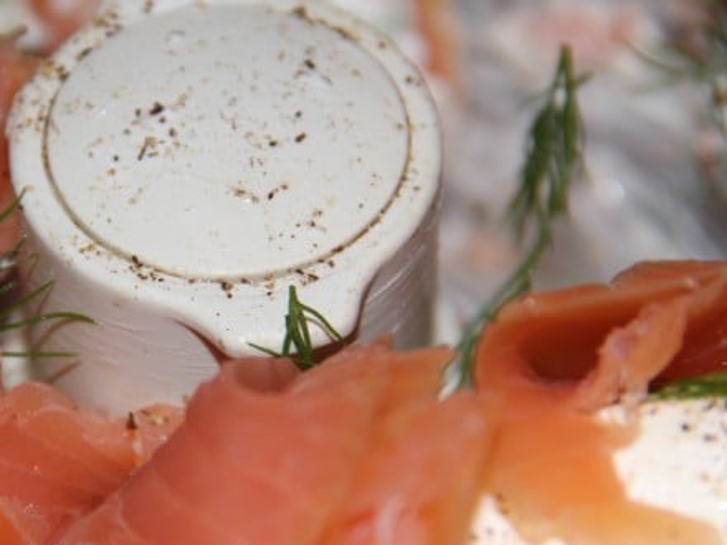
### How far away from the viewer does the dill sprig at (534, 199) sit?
Maybe 27.1 centimetres.

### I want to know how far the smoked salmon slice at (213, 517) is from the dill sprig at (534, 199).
~9.5 centimetres

